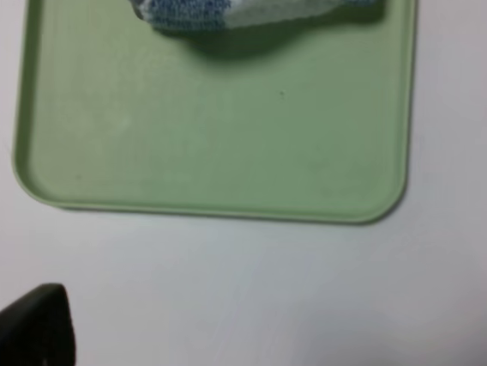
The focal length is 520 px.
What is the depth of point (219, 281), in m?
0.366
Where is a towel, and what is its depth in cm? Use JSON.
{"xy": [171, 4], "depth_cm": 32.4}
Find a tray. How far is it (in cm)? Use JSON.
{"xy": [272, 121], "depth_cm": 36.5}
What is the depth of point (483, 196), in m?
0.358
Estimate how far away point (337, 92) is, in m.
0.363
